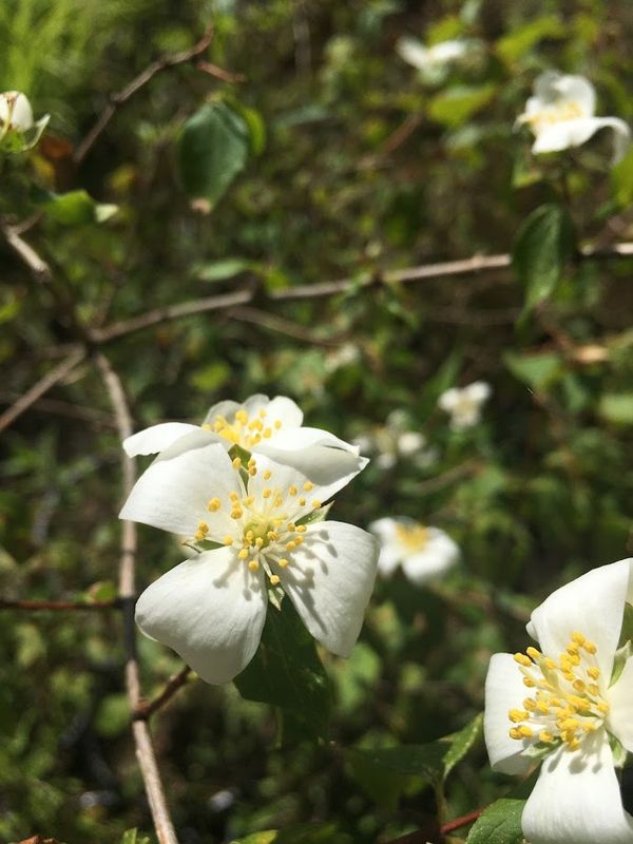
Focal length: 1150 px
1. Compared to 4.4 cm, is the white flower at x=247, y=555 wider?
nope
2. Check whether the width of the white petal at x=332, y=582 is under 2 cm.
yep
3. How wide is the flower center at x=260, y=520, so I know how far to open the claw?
about 1.2 cm
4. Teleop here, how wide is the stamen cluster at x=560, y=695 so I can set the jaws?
about 1.2 cm
